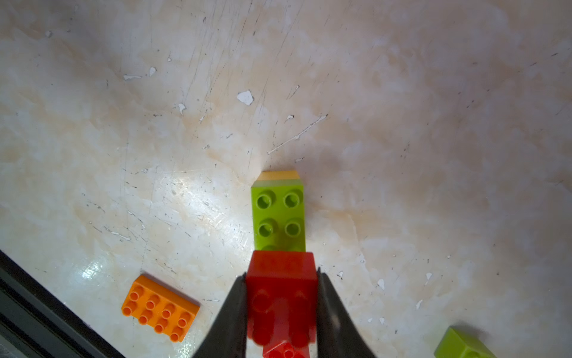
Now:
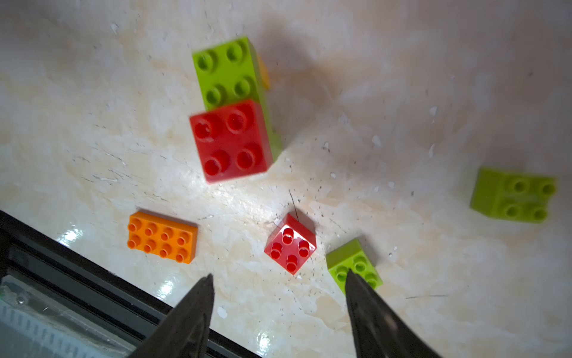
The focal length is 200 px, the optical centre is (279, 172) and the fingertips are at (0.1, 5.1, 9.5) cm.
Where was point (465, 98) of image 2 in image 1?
[453, 274]
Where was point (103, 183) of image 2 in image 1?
[112, 237]
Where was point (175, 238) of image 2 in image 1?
[176, 316]
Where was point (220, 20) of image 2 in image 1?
[284, 144]
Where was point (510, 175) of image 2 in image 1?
[470, 351]
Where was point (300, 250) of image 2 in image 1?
out of view
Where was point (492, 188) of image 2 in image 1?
[455, 353]
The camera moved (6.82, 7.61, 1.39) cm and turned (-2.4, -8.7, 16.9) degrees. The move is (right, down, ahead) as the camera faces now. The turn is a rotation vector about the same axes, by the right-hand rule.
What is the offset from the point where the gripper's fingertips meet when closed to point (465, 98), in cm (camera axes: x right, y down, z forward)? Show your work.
Same point in image 1: (453, 274)
Lens distortion: small, but non-square pixels can throw off triangulation
Depth by eye ≈ 14.5 cm
Right of the camera ≈ 13.6 cm
Down from the camera ≈ -5.0 cm
Offset = (right, down, depth) − fingertips = (13.6, -5.0, 14.5) − (0.1, 5.1, 9.5) = (13.5, -10.1, 5.0) cm
Between the fingers? no
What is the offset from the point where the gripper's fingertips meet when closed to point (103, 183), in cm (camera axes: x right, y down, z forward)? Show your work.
Same point in image 1: (112, 237)
Lens distortion: small
Without the rotation = (112, 237) rotated by (2.4, 8.7, -16.9) degrees = (181, 259)
Parallax in x = 181 − 103 = 78 px
Pixels from centre = 181 − 279 = -98 px
Depth = (focal length × move right − pixels from centre × move ahead) ÷ parallax = (200 × 6.82 − (-98) × 1.39) ÷ 78 = (1364 − (-136.22)) ÷ 78 = 1500.22 ÷ 78 = 19.2 cm
Right of the camera = (x − centre x) × depth ÷ focal length = (103 − 279) × 19.2 ÷ 200 = -16.9 cm
Down from the camera = (y − centre y) × depth ÷ focal length = (183 − 172) × 19.2 ÷ 200 = 1.1 cm
Offset = (right, down, depth) − fingertips = (-16.9, 1.1, 19.2) − (0.1, 5.1, 9.5) = (-17.0, -4.0, 9.7) cm
Between the fingers? no
